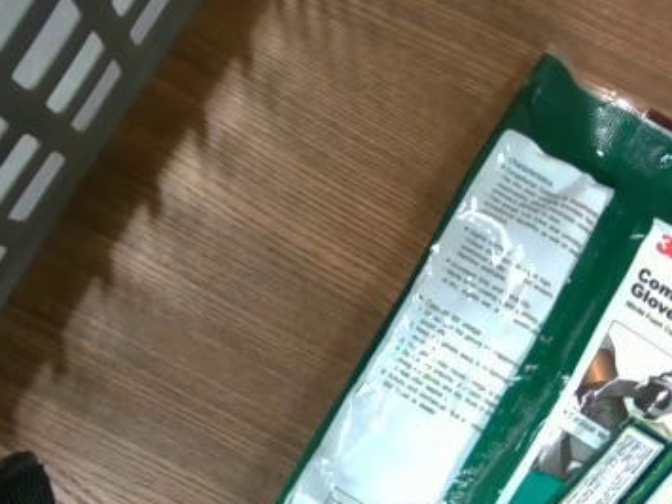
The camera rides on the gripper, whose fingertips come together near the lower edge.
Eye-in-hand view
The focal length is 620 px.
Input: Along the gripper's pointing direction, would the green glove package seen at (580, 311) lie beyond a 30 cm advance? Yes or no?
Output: no
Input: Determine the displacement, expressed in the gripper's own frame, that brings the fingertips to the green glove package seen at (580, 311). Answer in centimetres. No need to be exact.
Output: Shift 8 cm to the right, 5 cm down and 14 cm forward.
